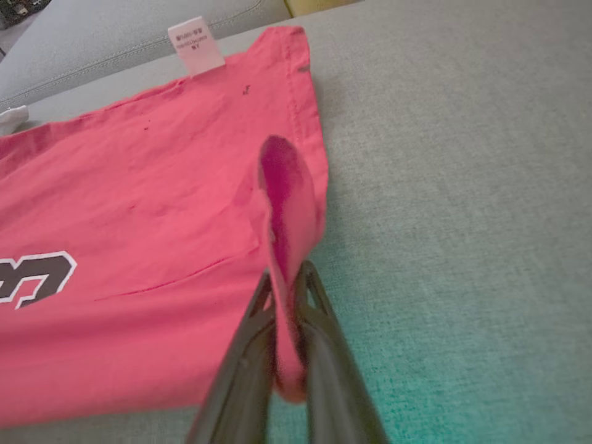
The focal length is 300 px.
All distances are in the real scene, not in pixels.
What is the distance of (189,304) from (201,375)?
3.0 centimetres

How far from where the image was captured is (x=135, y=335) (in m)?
0.126

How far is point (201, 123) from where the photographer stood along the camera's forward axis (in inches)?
7.69

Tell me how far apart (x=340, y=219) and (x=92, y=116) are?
209 mm

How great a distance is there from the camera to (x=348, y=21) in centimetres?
28.1

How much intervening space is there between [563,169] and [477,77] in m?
0.082

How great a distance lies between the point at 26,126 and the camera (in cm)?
28.1

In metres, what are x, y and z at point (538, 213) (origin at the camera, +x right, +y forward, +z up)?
(0.108, 0.137, 0.004)

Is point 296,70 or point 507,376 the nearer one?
point 507,376

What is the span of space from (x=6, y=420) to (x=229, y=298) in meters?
0.111

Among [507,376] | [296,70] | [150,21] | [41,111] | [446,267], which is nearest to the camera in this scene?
[507,376]

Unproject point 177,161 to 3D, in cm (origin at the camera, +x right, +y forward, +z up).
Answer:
(-7.1, 18.4, 3.6)

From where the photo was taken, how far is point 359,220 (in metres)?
0.148

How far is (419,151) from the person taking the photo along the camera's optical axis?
167 millimetres

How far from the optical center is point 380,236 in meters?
0.141

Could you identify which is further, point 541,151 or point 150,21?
point 150,21

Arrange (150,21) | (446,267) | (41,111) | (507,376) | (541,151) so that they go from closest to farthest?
1. (507,376)
2. (446,267)
3. (541,151)
4. (41,111)
5. (150,21)

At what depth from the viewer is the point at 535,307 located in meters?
0.116

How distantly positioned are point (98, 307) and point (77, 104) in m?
0.245

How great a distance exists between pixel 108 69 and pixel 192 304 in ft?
1.659

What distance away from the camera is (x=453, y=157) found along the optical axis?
0.528 feet

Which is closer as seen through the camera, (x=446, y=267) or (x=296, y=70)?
(x=446, y=267)

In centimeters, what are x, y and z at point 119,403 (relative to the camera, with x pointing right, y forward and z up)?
(-7.0, 11.2, -7.2)
